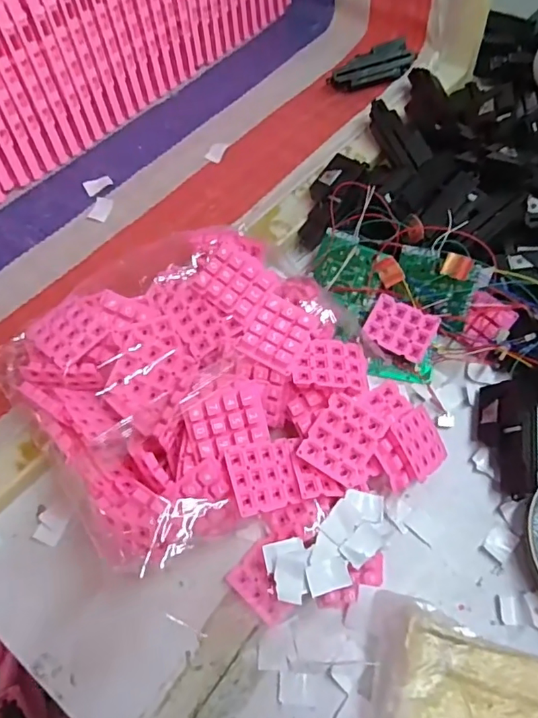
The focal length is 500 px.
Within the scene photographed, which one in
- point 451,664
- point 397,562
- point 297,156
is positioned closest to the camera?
point 451,664

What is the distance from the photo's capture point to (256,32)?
0.692 metres

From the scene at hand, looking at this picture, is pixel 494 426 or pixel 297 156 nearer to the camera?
pixel 494 426

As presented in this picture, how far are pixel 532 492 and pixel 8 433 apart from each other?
427 mm

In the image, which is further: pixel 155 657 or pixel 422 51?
pixel 422 51

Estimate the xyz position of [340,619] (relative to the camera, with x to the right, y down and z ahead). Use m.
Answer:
(0.054, 0.196, 0.375)

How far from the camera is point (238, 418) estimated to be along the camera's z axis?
37.8 centimetres

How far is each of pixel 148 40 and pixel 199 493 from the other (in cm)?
52.5

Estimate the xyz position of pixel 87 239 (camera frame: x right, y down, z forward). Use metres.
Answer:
(-0.190, -0.125, 0.523)

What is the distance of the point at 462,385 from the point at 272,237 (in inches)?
9.23

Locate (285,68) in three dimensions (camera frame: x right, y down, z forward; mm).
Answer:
(21, -377, 649)

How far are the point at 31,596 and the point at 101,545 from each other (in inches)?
3.99

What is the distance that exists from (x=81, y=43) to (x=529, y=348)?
540 mm

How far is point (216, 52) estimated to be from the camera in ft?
2.174

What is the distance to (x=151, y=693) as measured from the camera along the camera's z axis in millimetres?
349

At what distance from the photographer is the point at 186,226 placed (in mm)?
532

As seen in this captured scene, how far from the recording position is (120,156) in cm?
58.9

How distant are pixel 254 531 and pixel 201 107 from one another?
0.515m

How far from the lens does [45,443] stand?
1.250ft

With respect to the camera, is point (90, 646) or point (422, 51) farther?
point (422, 51)

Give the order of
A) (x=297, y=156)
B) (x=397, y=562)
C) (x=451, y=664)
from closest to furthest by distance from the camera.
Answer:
1. (x=451, y=664)
2. (x=397, y=562)
3. (x=297, y=156)

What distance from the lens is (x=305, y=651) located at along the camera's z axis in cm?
36.6

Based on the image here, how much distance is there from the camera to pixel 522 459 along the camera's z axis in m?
0.403
